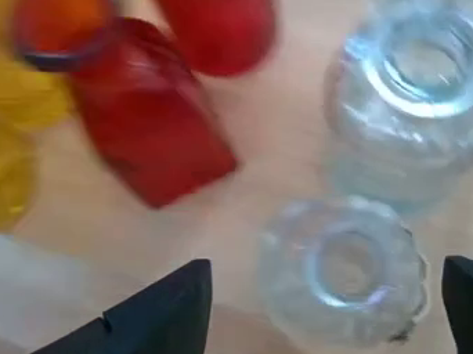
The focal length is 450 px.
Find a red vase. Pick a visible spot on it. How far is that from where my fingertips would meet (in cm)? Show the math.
Where the fingertips would meet: at (331, 277), depth ≈ 10.9 cm
Red vase: at (143, 104), depth ≈ 15.9 cm
Ahead = object depth - fingertip depth = 15.9 - 10.9 = 5.0 cm
Right of the fingertips ≈ -6.2 cm
Down from the fingertips ≈ -5.3 cm
Distance = √(ahead² + right² + down²) = √(5.0² + (-6.2)² + (-5.3)²) = 9.6 cm
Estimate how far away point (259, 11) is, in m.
0.21
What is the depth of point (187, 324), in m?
0.09
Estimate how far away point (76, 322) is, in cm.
36.0
